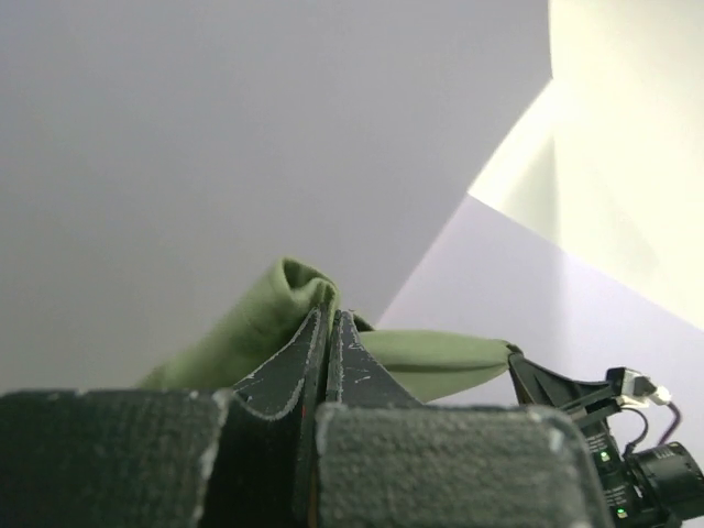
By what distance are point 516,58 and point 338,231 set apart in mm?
465

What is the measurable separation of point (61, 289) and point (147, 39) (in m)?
0.260

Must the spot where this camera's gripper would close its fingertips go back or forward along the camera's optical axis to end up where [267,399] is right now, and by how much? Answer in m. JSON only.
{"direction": "back", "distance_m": 0.076}

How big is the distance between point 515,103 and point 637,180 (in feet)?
0.990

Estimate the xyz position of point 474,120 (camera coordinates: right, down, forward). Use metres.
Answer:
(0.233, -0.275, 0.806)

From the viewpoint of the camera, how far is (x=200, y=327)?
2.005 feet

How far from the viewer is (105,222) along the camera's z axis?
0.426 m

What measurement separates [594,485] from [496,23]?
0.787m

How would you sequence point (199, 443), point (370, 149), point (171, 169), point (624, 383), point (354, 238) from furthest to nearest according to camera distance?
point (354, 238) > point (370, 149) > point (624, 383) > point (171, 169) > point (199, 443)

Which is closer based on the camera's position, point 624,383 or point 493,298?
point 624,383

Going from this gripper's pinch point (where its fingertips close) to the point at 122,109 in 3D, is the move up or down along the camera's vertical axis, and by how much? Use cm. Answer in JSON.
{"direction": "up", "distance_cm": 15.6}

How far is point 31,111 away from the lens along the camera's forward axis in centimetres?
33.1

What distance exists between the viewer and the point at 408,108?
0.645 meters

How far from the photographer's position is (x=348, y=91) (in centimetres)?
54.2

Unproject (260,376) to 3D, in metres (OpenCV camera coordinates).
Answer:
(-0.018, 0.022, 0.087)

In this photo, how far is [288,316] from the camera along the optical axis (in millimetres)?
153

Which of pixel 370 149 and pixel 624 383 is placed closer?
pixel 624 383

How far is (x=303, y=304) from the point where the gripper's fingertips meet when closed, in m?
0.012

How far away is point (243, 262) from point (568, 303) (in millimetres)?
671

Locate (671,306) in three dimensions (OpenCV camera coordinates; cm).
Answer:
(61.8, 7.6, 81.9)

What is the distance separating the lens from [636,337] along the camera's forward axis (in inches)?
32.14

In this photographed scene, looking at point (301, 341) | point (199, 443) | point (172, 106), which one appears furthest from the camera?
point (172, 106)

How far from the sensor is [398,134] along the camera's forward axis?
666 millimetres

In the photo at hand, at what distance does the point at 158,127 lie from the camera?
1.330ft

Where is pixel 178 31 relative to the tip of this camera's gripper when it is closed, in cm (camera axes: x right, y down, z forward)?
(-14.3, -22.1, 21.9)

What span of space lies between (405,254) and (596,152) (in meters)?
0.475

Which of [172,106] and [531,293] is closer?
[172,106]
